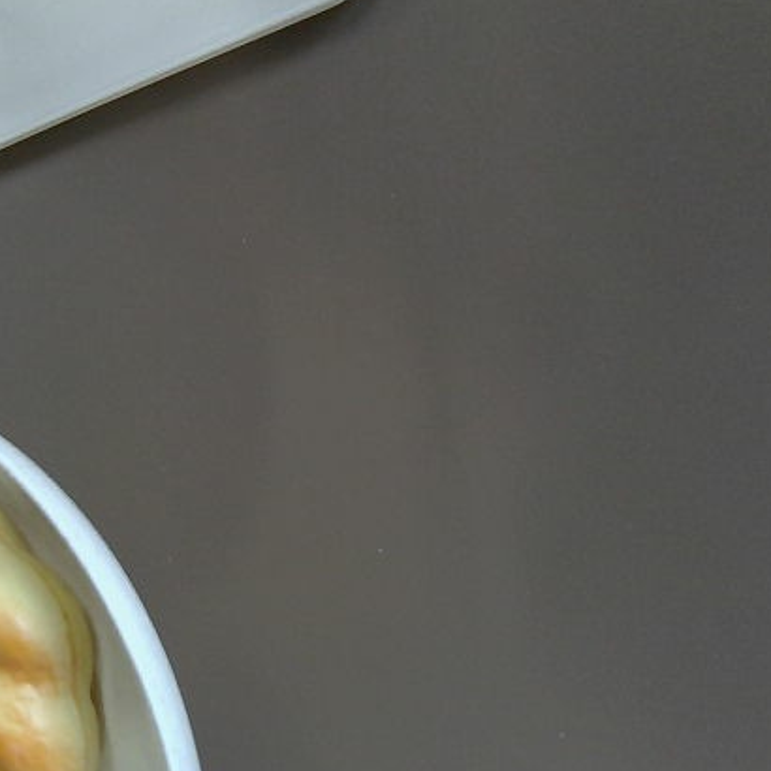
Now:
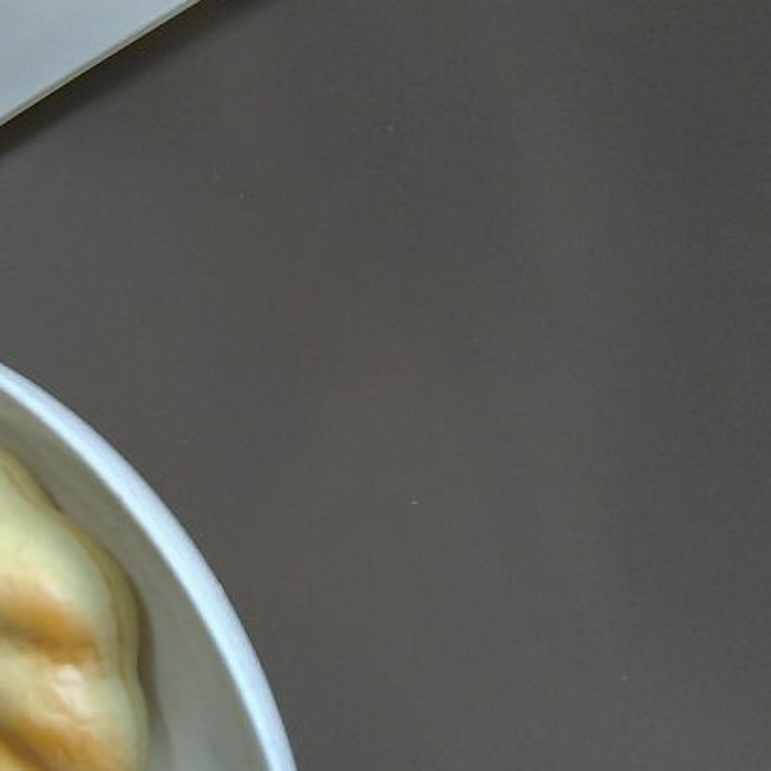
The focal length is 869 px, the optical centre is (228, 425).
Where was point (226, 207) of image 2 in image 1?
[227, 250]
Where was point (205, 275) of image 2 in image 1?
[200, 311]
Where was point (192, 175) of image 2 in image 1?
[197, 215]
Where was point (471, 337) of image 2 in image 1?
[448, 401]
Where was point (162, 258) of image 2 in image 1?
[159, 290]
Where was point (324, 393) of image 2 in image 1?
[303, 438]
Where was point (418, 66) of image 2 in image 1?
[424, 142]
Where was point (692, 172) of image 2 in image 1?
[667, 273]
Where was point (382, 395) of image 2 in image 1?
[358, 446]
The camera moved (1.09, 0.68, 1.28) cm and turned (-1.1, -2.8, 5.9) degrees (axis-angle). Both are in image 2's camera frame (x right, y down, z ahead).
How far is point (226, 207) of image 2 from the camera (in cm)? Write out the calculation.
In image 1: (227, 250)
Lens distortion: small
Corrected for the turn = (227, 250) rotated by (1.1, 2.8, -5.9) degrees = (251, 231)
Parallax in x = 251 − 226 = 25 px
Pixels from centre = 251 − 228 = 23 px
Depth = (focal length × move right − pixels from centre × move ahead) / parallax = (869 × 1.09 − 23 × 1.28) / 25 = (947.21 − 29.44) / 25 = 917.77 / 25 = 36.7 cm
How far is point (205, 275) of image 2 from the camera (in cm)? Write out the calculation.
In image 1: (200, 311)
Lens distortion: small
Corrected for the turn = (200, 311) rotated by (1.1, 2.8, -5.9) degrees = (230, 295)
Parallax in x = 230 − 205 = 25 px
Pixels from centre = 230 − 228 = 2 px
Depth = (focal length × move right − pixels from centre × move ahead) / parallax = (869 × 1.09 − 2 × 1.28) / 25 = (947.21 − 2.56) / 25 = 944.65 / 25 = 37.8 cm
